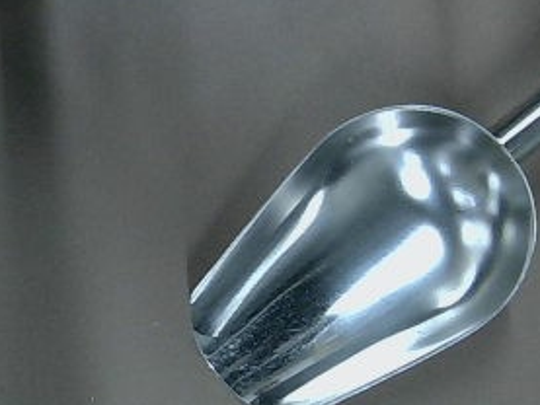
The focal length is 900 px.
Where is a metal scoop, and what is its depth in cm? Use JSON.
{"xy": [392, 244], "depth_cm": 36.7}
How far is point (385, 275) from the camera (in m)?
0.37
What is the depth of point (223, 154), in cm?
39.9
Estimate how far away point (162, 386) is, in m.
0.40
